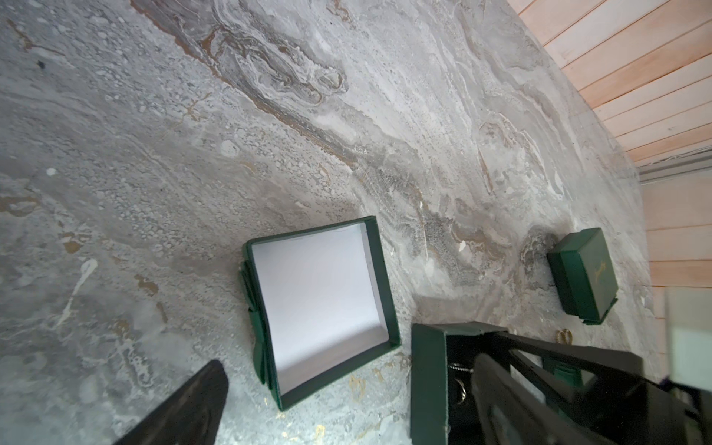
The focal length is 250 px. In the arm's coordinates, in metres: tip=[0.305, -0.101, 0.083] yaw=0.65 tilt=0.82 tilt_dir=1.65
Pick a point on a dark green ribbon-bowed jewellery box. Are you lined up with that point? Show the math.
Dark green ribbon-bowed jewellery box: at (315, 277)
Spot straight below the gripper: (293, 335)
Gap right in the picture ≈ 0.013 m
Gap up in the picture ≈ 0.033 m
Picture right, in the arm's axes = (cos(yaw), sin(yaw)) = (cos(0.65), sin(0.65)) = (0.796, 0.605)
Picture up, in the arm's axes = (-sin(yaw), cos(yaw)) = (-0.605, 0.796)
Move = gap right × picture right + gap up × picture up = 0.013 × (0.796, 0.605) + 0.033 × (-0.605, 0.796) = (-0.010, 0.034) m
Target = tip + move = (0.305, -0.101) + (-0.010, 0.034) = (0.295, -0.067) m
Length of the move = √((-0.010)² + 0.034²) = 0.035 m
Lined up (within 0.02 m)? 0.035 ≥ 0.02, so no
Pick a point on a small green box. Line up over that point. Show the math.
Small green box: at (579, 258)
Spot straight below the gripper: (293, 335)
Gap right in the picture ≈ 0.327 m
Gap up in the picture ≈ 0.053 m
Picture right, in the arm's axes = (cos(yaw), sin(yaw)) = (cos(0.65), sin(0.65)) = (0.796, 0.605)
Picture up, in the arm's axes = (-sin(yaw), cos(yaw)) = (-0.605, 0.796)
Move = gap right × picture right + gap up × picture up = 0.327 × (0.796, 0.605) + 0.053 × (-0.605, 0.796) = (0.228, 0.240) m
Target = tip + move = (0.305, -0.101) + (0.228, 0.240) = (0.533, 0.139) m
Length of the move = √(0.228² + 0.240²) = 0.331 m
Already lined up (within 0.02 m)? 0.331 ≥ 0.02, so no
